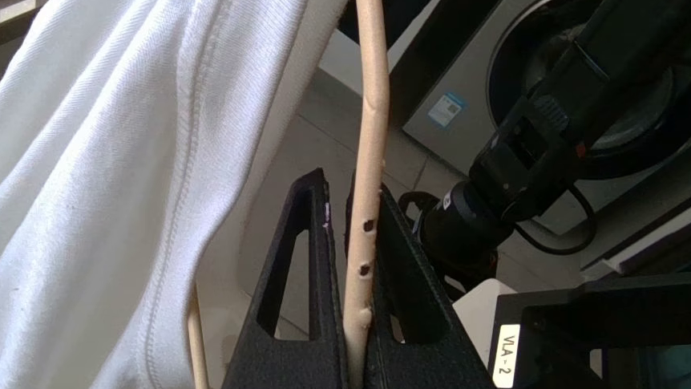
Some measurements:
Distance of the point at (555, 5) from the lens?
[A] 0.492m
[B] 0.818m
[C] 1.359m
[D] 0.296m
C
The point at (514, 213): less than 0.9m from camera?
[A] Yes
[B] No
A
